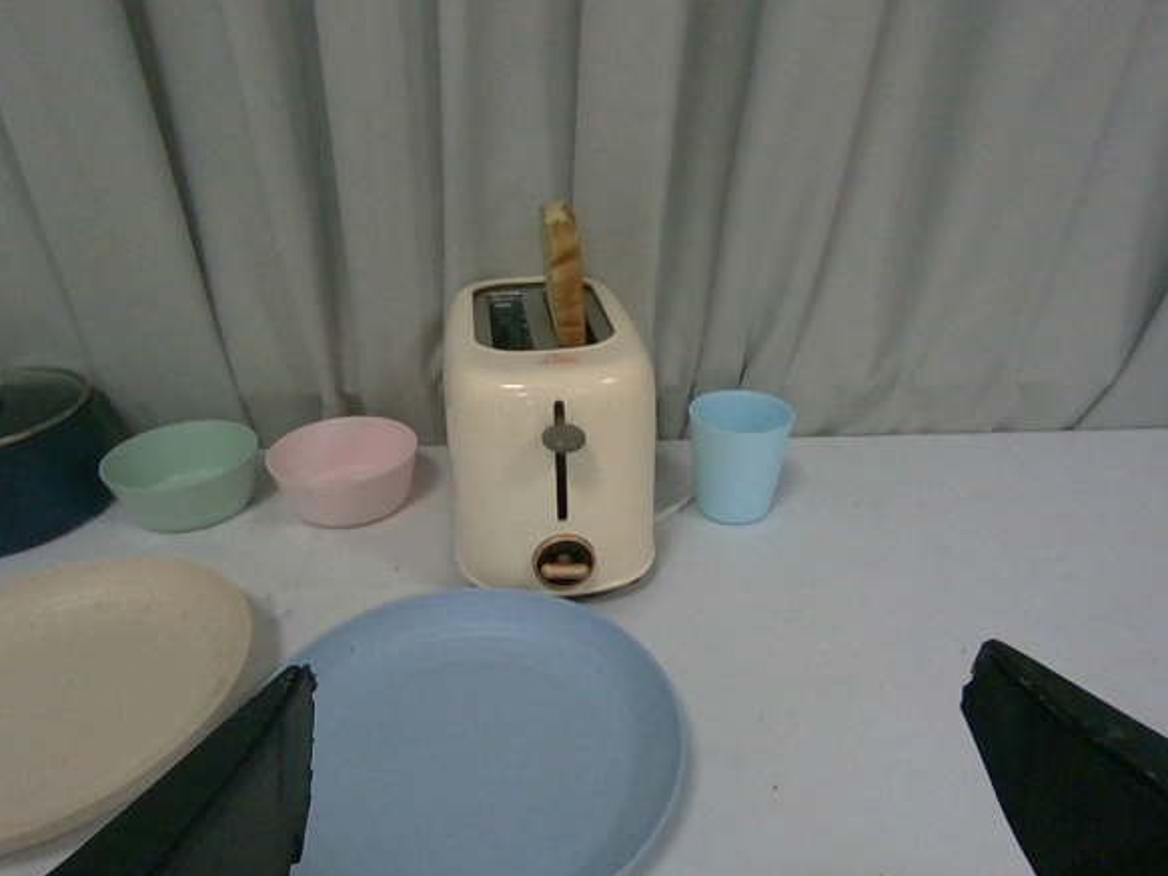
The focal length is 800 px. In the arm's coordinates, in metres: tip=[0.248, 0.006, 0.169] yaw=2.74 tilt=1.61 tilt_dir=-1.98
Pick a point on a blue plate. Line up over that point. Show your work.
Blue plate: pixel (473, 758)
Going straight down, the gripper lands: below the picture
Error right in the picture: about -0.053 m
Error up in the picture: about 0.230 m
Picture right, in the arm's axes = (cos(yaw), sin(yaw)) = (cos(2.74), sin(2.74)) = (-0.920, 0.391)
Picture up, in the arm's axes = (-sin(yaw), cos(yaw)) = (-0.391, -0.920)
Move = error right * picture right + error up * picture up = -0.053 * (-0.920, 0.391) + 0.230 * (-0.391, -0.920) = (-0.041, -0.232) m
New position = tip + move = (0.248, 0.006) + (-0.041, -0.232) = (0.207, -0.226) m
Distance to move = sqrt((-0.041)^2 + (-0.232)^2) = 0.236 m
Lined up before the move (within 0.02 m)? 0.236 >= 0.02, so no
